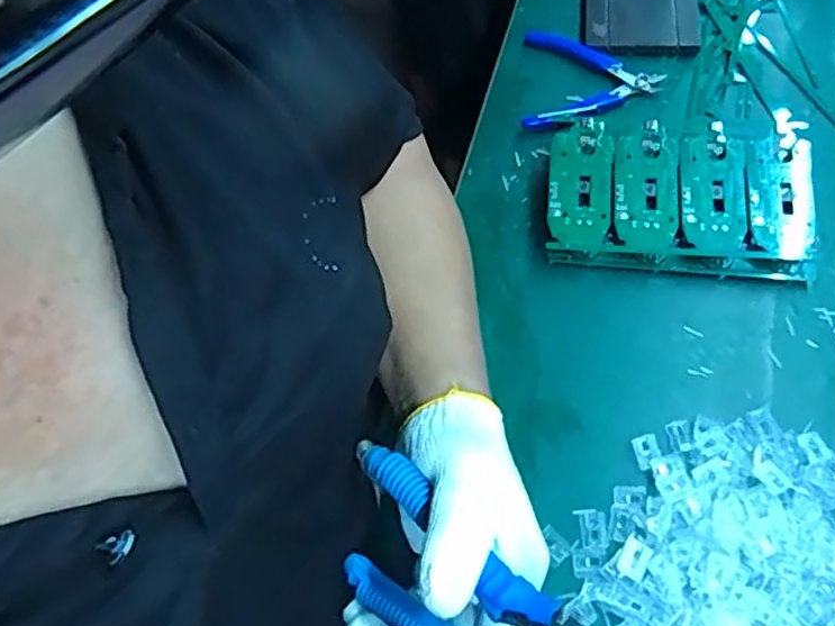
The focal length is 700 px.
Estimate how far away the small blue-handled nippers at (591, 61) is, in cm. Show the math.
Edge pixels: (522, 125), (666, 76)
Actual span ≈ 12.2 cm
Apparent span = √((666 − 522)² + (125 − 76)²) = 152 px
Distance = focal length × actual span ÷ apparent span = 700 × 12.2 ÷ 152 = 56.2 cm
